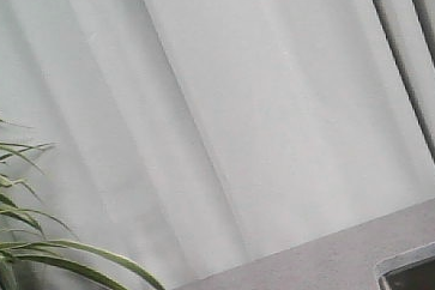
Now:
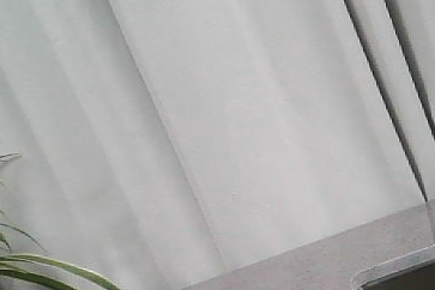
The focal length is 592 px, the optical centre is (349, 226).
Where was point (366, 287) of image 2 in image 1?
[388, 275]
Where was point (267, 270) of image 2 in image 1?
[291, 259]
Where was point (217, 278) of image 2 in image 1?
[242, 267]
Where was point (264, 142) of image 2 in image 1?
[288, 133]
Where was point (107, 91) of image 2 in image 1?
[137, 83]
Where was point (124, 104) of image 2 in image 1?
[153, 96]
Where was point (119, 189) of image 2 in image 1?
[147, 179]
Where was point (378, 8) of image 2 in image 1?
[401, 2]
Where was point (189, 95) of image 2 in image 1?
[216, 87]
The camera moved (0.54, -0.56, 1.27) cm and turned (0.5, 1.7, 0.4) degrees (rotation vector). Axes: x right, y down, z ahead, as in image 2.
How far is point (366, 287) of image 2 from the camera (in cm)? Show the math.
In image 1: (388, 275)
Lens distortion: small
Without the rotation = (388, 275) rotated by (-0.5, -1.7, -0.4) degrees = (371, 280)
Shift in y = 280 - 287 = -7 px, too small to triangulate
Depth ≈ 58.1 cm
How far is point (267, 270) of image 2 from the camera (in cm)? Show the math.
In image 1: (291, 259)
Lens distortion: small
Without the rotation = (291, 259) rotated by (-0.5, -1.7, -0.4) degrees = (273, 265)
Shift in x = 273 - 267 = 6 px, too small to triangulate
Depth ≈ 72.3 cm
